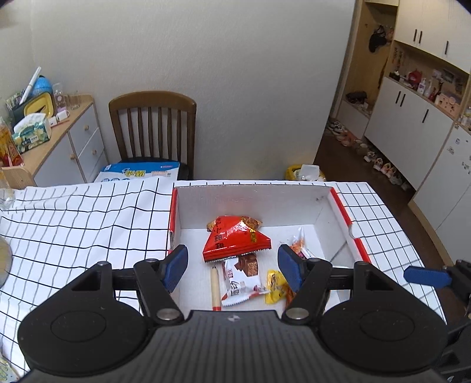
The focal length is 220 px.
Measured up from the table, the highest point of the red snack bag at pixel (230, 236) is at three inches.
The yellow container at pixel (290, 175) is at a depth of fifty-one inches.
